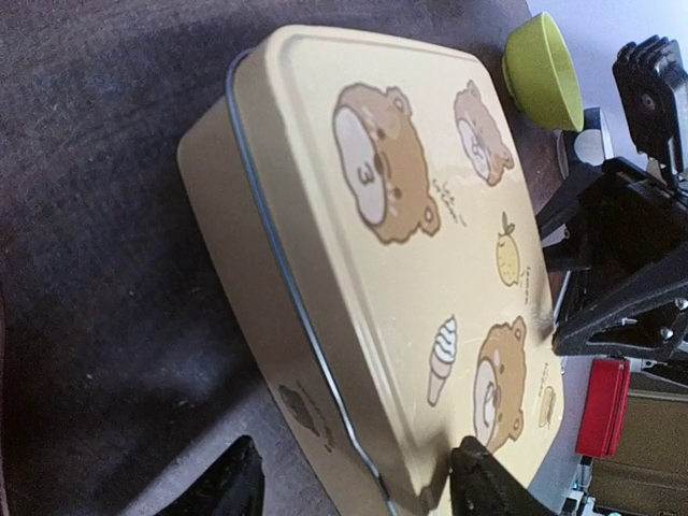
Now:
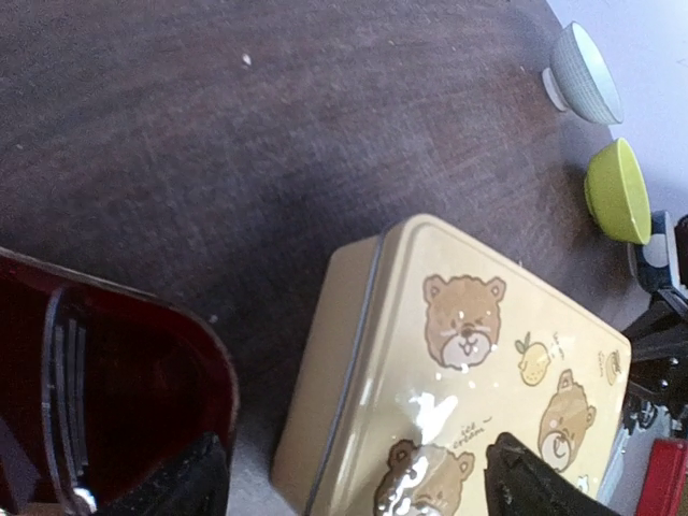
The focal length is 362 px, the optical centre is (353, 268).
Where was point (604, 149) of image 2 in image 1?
[525, 26]
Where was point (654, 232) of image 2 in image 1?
[587, 127]
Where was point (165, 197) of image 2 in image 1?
out of view
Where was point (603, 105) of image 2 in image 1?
out of view
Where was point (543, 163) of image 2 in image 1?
[447, 27]
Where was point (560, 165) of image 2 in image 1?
[471, 35]
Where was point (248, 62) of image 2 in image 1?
out of view
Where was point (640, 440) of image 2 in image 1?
[581, 358]
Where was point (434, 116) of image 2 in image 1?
out of view
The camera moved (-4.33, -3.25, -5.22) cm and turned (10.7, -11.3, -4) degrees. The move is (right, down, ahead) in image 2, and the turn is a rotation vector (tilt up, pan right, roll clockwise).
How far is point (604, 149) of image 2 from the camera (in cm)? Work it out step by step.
In image 1: (525, 26)
Lens distortion: too large to triangulate
Depth by eye ≈ 28.7 cm
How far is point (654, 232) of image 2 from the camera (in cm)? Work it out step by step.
In image 1: (587, 127)
Lens distortion: too large to triangulate
Depth by eye ≈ 33.7 cm
